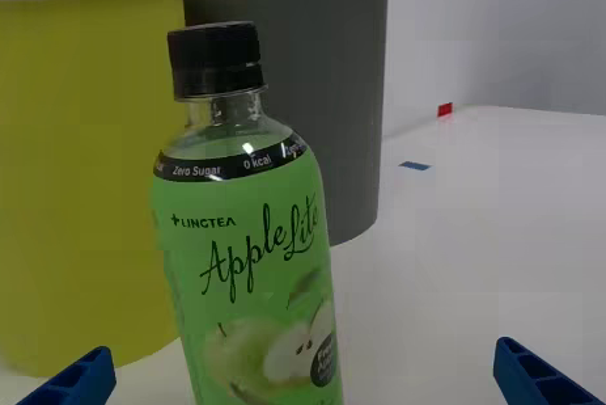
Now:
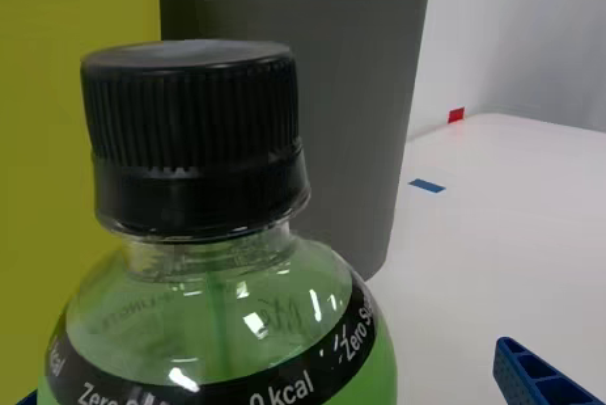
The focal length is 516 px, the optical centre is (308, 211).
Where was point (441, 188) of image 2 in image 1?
[426, 166]
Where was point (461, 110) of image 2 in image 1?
[449, 105]
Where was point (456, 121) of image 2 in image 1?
[445, 114]
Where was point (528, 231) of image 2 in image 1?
[497, 193]
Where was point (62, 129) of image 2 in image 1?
[129, 106]
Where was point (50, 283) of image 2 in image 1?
[123, 214]
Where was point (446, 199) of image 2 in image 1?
[430, 175]
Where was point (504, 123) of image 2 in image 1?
[488, 113]
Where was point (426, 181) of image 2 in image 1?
[414, 162]
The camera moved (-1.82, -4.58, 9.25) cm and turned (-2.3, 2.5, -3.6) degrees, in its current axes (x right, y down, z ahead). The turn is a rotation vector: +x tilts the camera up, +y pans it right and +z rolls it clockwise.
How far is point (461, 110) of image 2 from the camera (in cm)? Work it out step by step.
Same point in image 1: (449, 105)
Lens distortion: small
With the camera's turn undone = (449, 105) rotated by (2.3, -2.5, 3.6) degrees = (433, 93)
Parallax in x = 433 - 461 = -28 px
Pixels from centre = 433 - 308 = 125 px
Depth = (focal length * move right - pixels from centre * move ahead) / parallax = (516 * (-1.82) - 125 * 9.25) / (-28) = (-939.12 - 1156.25) / (-28) = -2095.37 / (-28) = 74.8 cm
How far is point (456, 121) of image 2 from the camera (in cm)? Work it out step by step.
Same point in image 1: (445, 114)
Lens distortion: small
With the camera's turn undone = (445, 114) rotated by (2.3, -2.5, 3.6) degrees = (429, 102)
Parallax in x = 429 - 456 = -27 px
Pixels from centre = 429 - 308 = 121 px
Depth = (focal length * move right - pixels from centre * move ahead) / parallax = (516 * (-1.82) - 121 * 9.25) / (-27) = (-939.12 - 1119.25) / (-27) = -2058.37 / (-27) = 76.2 cm
